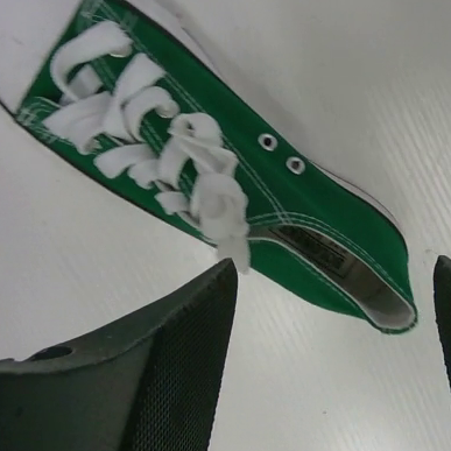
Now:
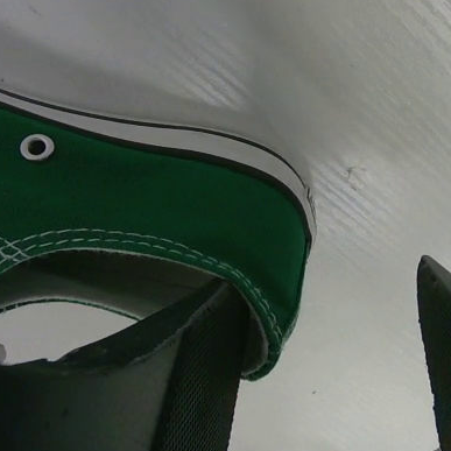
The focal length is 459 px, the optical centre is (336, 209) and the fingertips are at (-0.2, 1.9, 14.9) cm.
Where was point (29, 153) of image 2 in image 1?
[291, 167]
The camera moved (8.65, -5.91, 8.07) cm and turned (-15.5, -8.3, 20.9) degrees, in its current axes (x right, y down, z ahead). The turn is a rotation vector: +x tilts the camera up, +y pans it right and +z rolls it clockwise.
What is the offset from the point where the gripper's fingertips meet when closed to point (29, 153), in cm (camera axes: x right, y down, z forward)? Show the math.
In image 1: (291, 167)
Lens distortion: small
With the camera's turn undone = (291, 167) rotated by (15.5, 8.3, -20.9) degrees = (320, 47)
Parallax in x = 320 − 29 = 291 px
Pixels from centre = 320 − 336 = -16 px
Depth = (focal length × move right − pixels from centre × move ahead) ÷ parallax = (459 × 8.65 − (-16) × 8.07) ÷ 291 = (3970.35 − (-129.12)) ÷ 291 = 4099.47 ÷ 291 = 14.1 cm
Right of the camera ≈ -9.6 cm
Down from the camera ≈ -1.8 cm
Offset = (right, down, depth) − fingertips = (-9.6, -1.8, 14.1) − (-0.2, 1.9, 14.9) = (-9.4, -3.7, -0.8) cm
If I closed now, would that point be between the fingertips? no
